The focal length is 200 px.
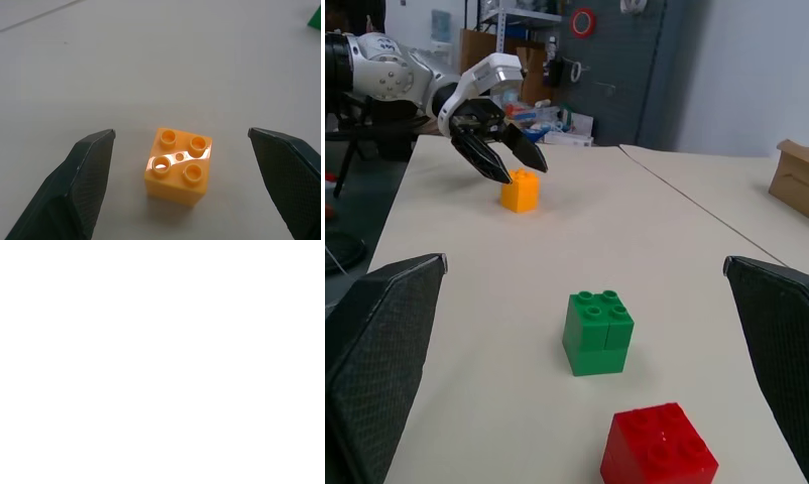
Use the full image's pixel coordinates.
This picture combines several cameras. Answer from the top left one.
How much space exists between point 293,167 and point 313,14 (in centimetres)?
25.7

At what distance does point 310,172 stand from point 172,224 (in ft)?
0.243

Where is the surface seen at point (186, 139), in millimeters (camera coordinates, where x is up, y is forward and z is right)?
(-10, 108, 14)

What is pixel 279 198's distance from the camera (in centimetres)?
7.4

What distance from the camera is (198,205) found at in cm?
11.1

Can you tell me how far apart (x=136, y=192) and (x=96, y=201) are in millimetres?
45

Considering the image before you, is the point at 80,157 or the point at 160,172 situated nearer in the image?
the point at 80,157

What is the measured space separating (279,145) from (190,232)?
6.4cm

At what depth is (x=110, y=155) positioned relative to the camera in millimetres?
90

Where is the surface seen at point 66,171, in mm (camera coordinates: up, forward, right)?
(-16, 62, -30)

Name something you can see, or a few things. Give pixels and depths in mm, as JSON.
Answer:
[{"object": "cube", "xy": [178, 165], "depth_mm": 101}]

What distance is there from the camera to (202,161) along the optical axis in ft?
0.333

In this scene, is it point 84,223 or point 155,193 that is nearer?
point 84,223

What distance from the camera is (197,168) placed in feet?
0.319

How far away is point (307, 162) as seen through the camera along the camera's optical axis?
6.2 cm

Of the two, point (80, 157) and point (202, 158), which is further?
point (202, 158)

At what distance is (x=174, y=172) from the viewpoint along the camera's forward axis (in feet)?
0.325

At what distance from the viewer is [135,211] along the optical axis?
0.355 ft
